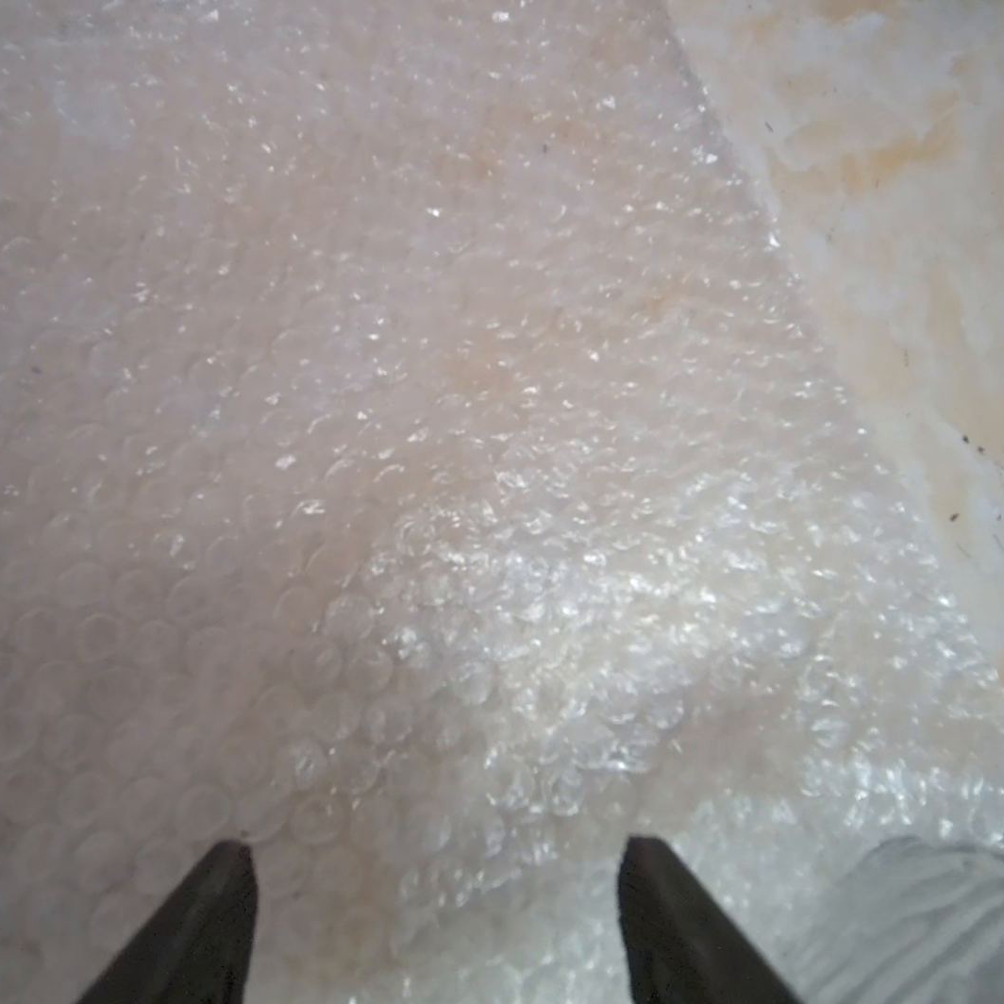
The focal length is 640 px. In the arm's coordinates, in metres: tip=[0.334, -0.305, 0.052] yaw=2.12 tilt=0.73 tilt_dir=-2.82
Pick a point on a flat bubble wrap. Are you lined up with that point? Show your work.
Flat bubble wrap: pixel (204, 397)
Where the gripper would land, going straight down: (396, 818)
Offset right in the picture ≈ -0.044 m
Offset up in the picture ≈ 0.084 m
Picture right, in the arm's axes = (cos(yaw), sin(yaw)) = (cos(2.12), sin(2.12)) = (-0.522, 0.853)
Picture up, in the arm's axes = (-sin(yaw), cos(yaw)) = (-0.853, -0.522)
Move = offset right * picture right + offset up * picture up = -0.044 * (-0.522, 0.853) + 0.084 * (-0.853, -0.522) = (-0.049, -0.081) m
Target = tip + move = (0.334, -0.305) + (-0.049, -0.081) = (0.285, -0.386) m
Distance to move = sqrt((-0.049)^2 + (-0.081)^2) = 0.095 m
Lined up (within 0.02 m)? 0.095 >= 0.02, so no
